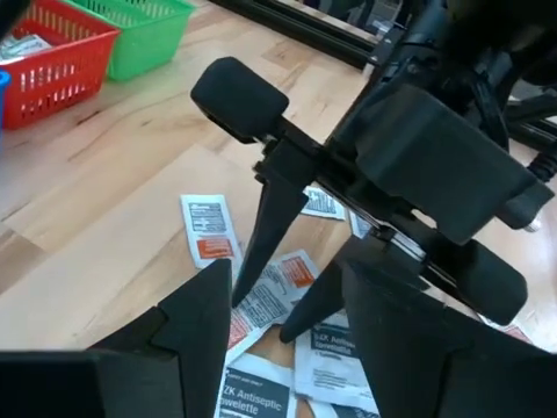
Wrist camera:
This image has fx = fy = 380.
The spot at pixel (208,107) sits 17 centimetres from the camera.
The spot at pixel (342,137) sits 18 centimetres from the camera.
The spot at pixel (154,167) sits 27 centimetres from the camera.
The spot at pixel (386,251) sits 18 centimetres from the camera.
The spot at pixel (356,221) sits 30 centimetres from the camera.
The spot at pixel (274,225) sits 20 centimetres from the camera.
